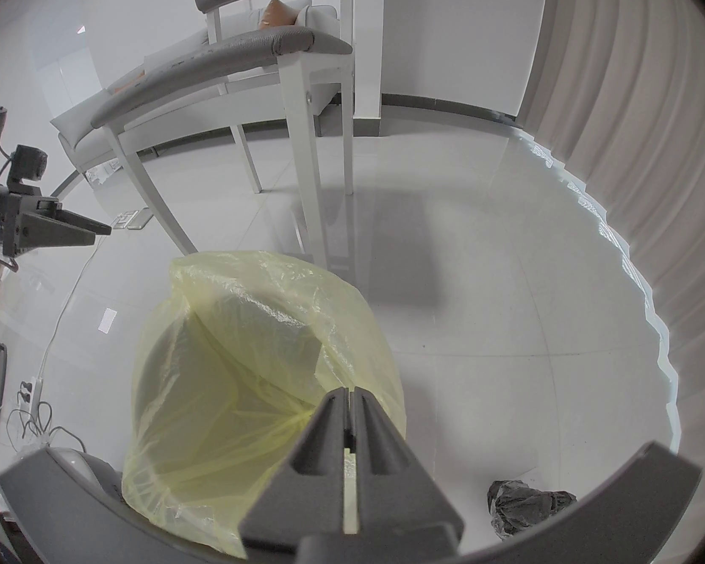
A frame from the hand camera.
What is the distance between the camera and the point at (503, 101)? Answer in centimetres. about 116.4 centimetres
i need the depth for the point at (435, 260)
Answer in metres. about 0.530 metres
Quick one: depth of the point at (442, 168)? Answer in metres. about 0.803 metres
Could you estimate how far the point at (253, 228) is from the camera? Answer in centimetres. about 60.9 centimetres
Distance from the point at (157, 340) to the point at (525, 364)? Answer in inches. about 23.3 inches
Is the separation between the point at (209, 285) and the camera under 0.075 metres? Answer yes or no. no
